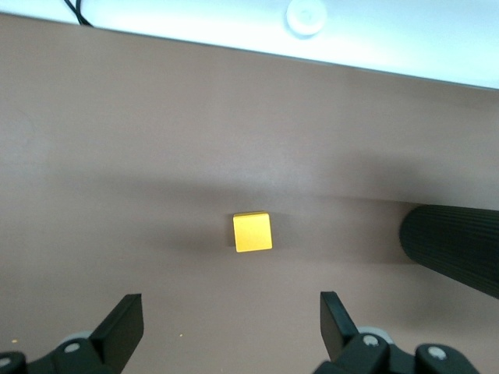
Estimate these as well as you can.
Ignoring sideways offset, the small bright yellow cube-like block is ahead of the fingertips along the gripper's pointing direction by 25 centimetres.
Aligning the TCP with the small bright yellow cube-like block requires a shift to the right.
